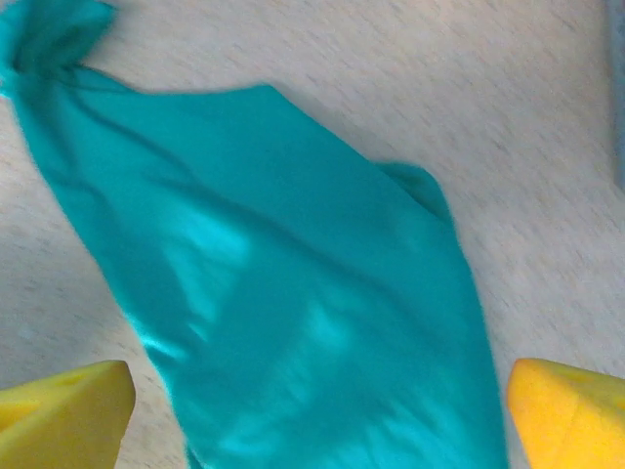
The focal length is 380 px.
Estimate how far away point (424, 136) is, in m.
0.274
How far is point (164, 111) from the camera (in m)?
0.302
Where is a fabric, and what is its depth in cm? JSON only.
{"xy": [287, 274], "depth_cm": 26.0}
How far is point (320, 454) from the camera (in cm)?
23.0
